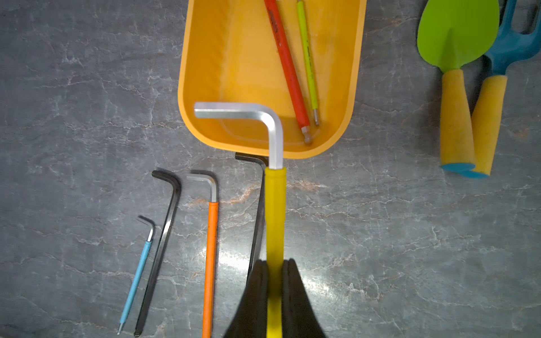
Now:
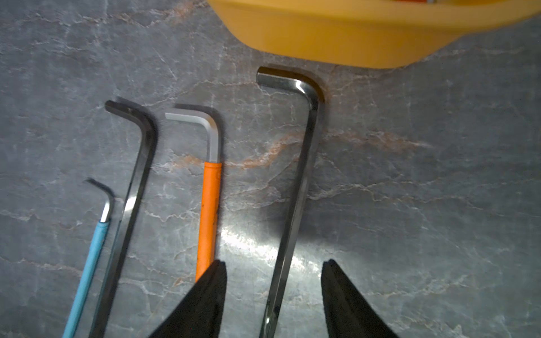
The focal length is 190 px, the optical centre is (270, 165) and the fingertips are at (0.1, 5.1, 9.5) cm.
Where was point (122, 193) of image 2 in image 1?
[159, 223]
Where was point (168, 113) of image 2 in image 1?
[188, 177]
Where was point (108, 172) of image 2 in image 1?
[151, 211]
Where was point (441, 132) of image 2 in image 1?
[331, 179]
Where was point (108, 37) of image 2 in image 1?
[152, 134]
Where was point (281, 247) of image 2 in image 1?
[252, 247]
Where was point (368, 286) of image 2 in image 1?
[302, 266]
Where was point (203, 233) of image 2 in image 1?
[209, 242]
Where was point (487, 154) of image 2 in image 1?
[353, 189]
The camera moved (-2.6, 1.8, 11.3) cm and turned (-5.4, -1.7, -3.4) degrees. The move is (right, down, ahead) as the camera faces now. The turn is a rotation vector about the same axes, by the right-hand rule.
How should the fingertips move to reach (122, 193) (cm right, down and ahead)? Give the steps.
Same point in image 1: (159, 223)
Lens distortion: small
Without the rotation = (159, 223) rotated by (5.4, 1.7, 3.4) degrees = (166, 197)
Shift in x = 166 - 122 = 44 px
Pixels from centre = 166 - 270 = -104 px
Depth = (focal length * move right - pixels from centre * move ahead) / shift = (190 * (-2.6) - (-104) * 11.3) / 44 = (-494 - (-1175.2)) / 44 = 681.2 / 44 = 15.5 cm
Right of the camera ≈ -12.1 cm
Down from the camera ≈ 2.1 cm
From the fingertips = (right, down, depth) - fingertips = (-12.1, 2.1, 15.5) - (0.1, 5.1, 9.5) = (-12.2, -3.0, 6.0) cm
Is that point where the fingertips would close? no
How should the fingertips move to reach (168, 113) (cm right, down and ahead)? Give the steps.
Same point in image 1: (188, 177)
Lens distortion: small, but non-square pixels can throw off triangulation
Estimated depth ≈ 13.0 cm
Right of the camera ≈ -6.9 cm
Down from the camera ≈ -3.3 cm
From the fingertips = (right, down, depth) - fingertips = (-6.9, -3.3, 13.0) - (0.1, 5.1, 9.5) = (-7.0, -8.4, 3.5) cm
Is that point where the fingertips would close? no
